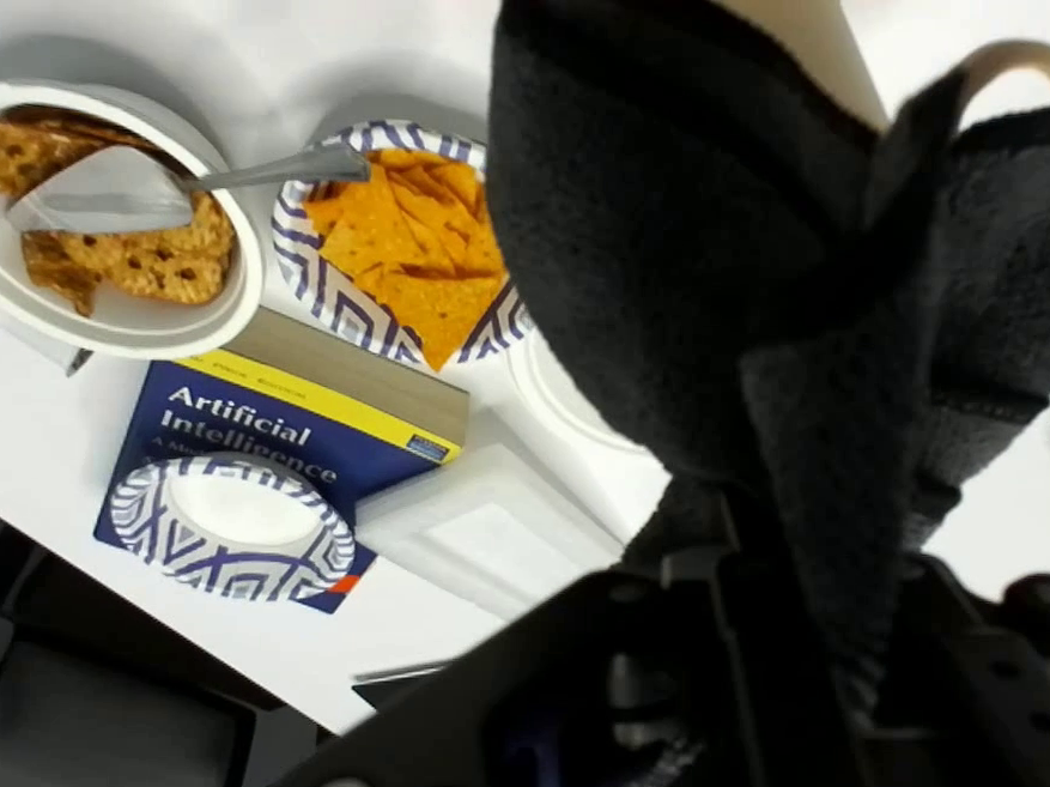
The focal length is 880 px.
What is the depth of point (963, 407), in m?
0.14
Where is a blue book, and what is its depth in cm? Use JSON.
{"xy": [295, 399], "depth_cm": 53.3}
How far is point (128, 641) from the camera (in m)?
1.45
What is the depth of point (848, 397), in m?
0.10
